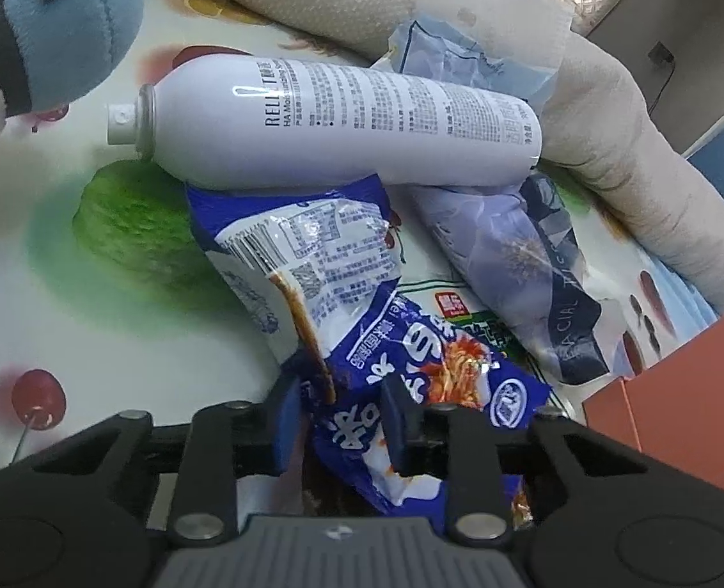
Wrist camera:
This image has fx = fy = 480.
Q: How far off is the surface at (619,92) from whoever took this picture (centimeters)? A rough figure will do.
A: 46 cm
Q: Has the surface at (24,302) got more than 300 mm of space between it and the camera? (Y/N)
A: N
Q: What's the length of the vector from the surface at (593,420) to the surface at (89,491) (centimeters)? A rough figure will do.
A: 29 cm
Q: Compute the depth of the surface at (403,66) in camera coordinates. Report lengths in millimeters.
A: 316 mm
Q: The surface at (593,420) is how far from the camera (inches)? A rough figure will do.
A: 11 in
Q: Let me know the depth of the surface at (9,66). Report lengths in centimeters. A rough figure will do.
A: 8 cm
